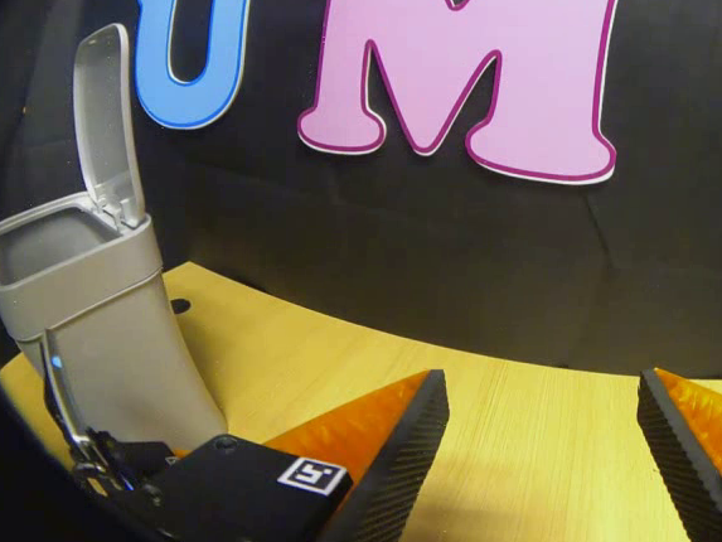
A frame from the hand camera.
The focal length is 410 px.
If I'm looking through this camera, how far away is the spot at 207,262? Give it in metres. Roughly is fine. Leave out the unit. 0.85
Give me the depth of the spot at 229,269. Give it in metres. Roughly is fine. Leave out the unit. 0.82
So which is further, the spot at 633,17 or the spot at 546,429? spot at 546,429
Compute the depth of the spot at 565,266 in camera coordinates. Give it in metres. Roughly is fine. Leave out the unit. 0.47
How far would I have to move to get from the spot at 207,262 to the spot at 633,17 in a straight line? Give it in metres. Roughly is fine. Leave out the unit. 0.89
